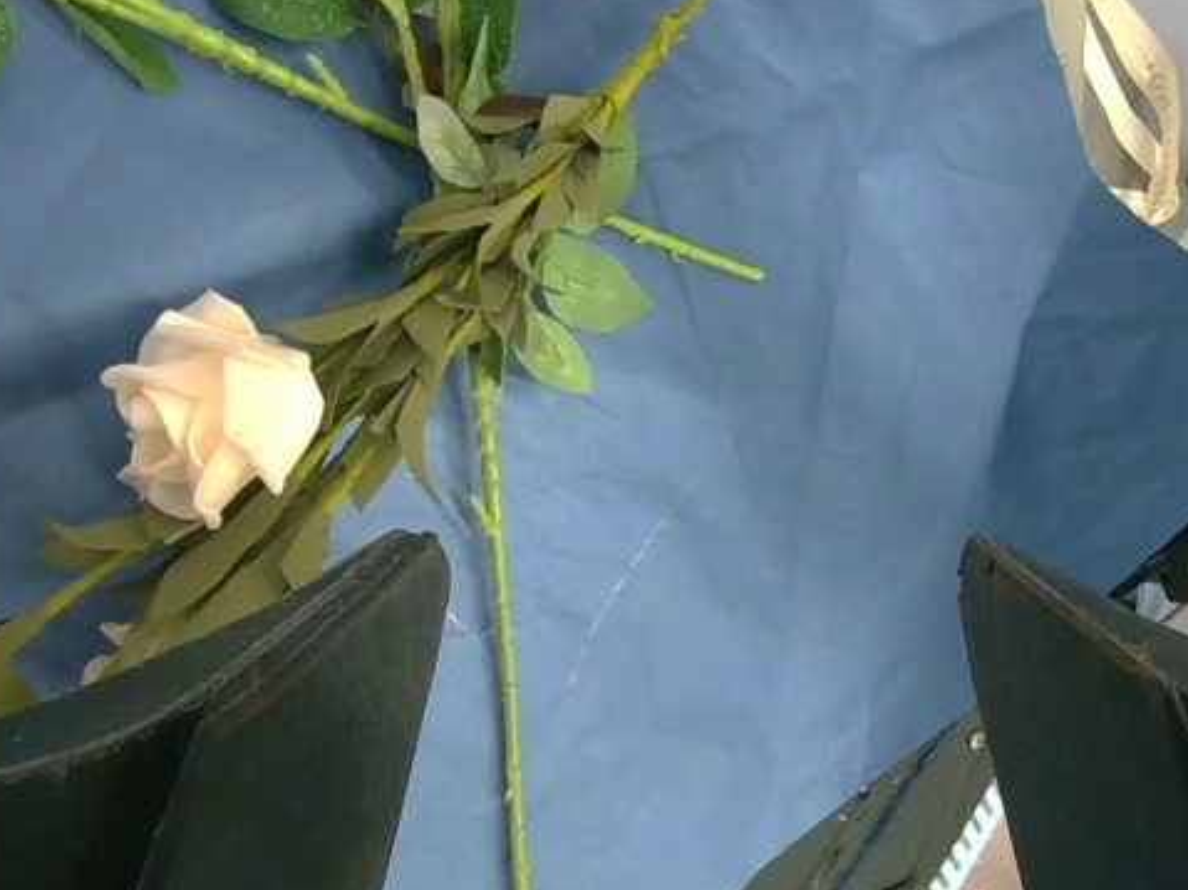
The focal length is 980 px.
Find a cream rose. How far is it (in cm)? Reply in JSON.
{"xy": [219, 405], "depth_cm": 19.6}
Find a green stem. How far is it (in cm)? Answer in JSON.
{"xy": [484, 392], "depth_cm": 30.5}
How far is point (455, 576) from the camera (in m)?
0.316
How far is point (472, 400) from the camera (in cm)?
32.0
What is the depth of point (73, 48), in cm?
25.1
